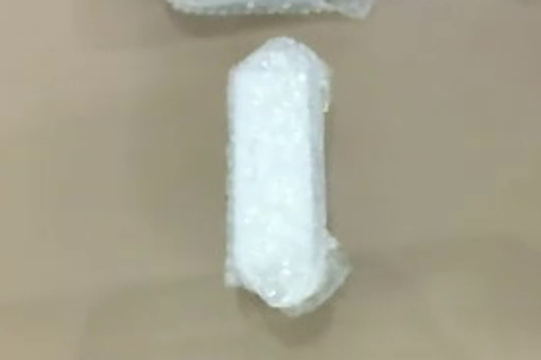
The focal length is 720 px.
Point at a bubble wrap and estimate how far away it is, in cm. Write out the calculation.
Pixel: (288, 258)
Endpoints: (229, 176), (325, 176)
Apparent span = 325 - 229 = 96 px
Real span ≈ 5.8 cm
Distance = focal length * real span / apparent span = 720 * 5.8 / 96 = 43.5 cm
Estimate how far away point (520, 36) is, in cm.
55.9
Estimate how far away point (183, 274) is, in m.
0.488
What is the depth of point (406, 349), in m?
0.480
